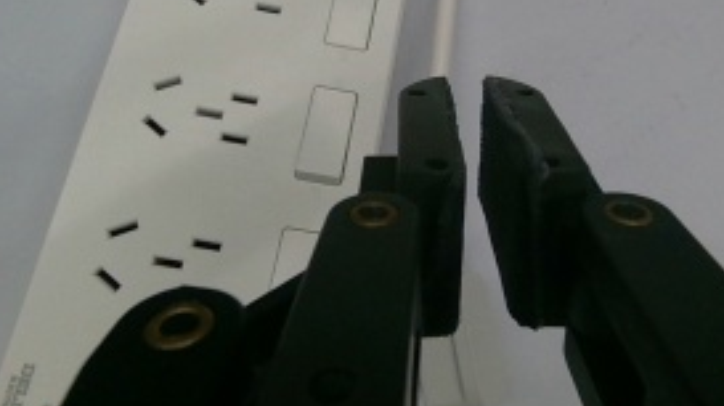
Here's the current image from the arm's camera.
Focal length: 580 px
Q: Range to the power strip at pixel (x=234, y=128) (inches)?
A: It's about 6.7 inches away.
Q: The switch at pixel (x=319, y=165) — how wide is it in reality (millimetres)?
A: Close to 12 millimetres.
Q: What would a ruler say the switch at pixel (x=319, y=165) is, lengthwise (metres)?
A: It's 0.028 metres long.
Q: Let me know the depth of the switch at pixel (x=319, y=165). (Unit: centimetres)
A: It's roughly 16.7 centimetres from the lens.
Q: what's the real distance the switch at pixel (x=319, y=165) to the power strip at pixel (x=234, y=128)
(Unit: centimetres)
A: Looks like 2.8 centimetres.
